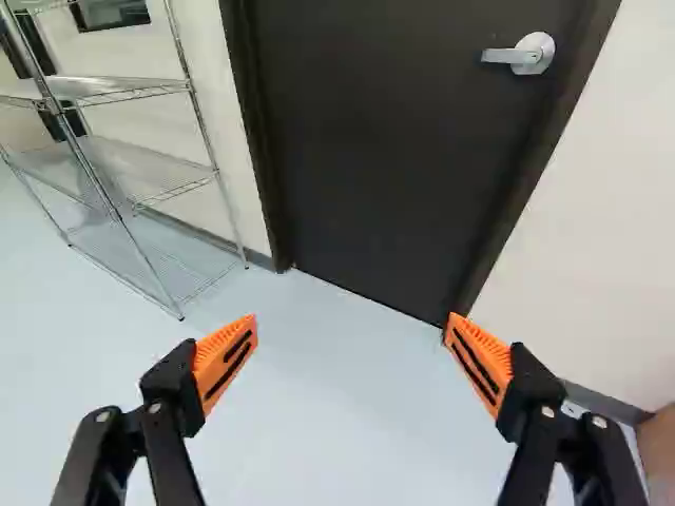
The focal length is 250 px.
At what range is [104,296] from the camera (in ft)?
4.228

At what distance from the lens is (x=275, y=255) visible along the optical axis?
1334 millimetres

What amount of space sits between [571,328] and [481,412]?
0.410m

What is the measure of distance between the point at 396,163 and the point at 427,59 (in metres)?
0.276

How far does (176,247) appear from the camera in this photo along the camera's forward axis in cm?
159.4

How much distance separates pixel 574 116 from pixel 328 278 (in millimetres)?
1110

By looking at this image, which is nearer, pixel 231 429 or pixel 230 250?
pixel 231 429

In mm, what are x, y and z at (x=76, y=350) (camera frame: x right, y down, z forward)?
(-1161, 375, 1059)

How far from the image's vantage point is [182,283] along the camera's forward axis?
135.6 cm

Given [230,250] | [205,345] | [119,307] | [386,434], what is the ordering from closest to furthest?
[205,345] < [386,434] < [119,307] < [230,250]

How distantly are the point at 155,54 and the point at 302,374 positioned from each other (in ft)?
4.455

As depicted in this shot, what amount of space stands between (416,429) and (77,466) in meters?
0.968

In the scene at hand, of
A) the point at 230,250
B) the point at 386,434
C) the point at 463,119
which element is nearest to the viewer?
the point at 463,119

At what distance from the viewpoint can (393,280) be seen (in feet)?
3.728

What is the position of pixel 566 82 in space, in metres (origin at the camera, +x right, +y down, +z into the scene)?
(0.459, -0.376, 0.509)

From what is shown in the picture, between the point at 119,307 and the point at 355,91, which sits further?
the point at 119,307

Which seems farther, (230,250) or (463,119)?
(230,250)

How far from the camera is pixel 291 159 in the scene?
1.038m

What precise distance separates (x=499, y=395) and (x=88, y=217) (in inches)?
104.94

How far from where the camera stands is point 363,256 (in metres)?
1.147

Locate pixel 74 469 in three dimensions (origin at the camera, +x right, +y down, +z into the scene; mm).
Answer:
(-92, 70, 81)

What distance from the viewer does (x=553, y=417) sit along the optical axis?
9.9 centimetres

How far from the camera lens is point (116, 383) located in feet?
3.143
